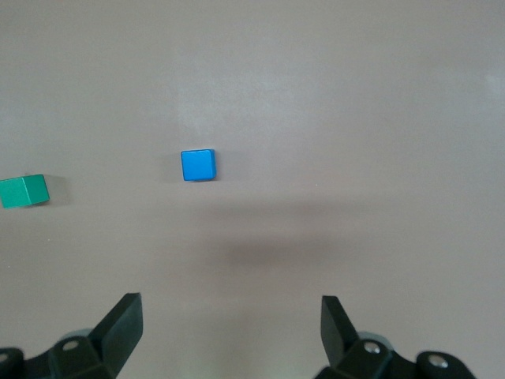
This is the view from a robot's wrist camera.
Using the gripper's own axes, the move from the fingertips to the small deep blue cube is 3.1 inches left, 2.6 inches up and 14.1 inches forward.
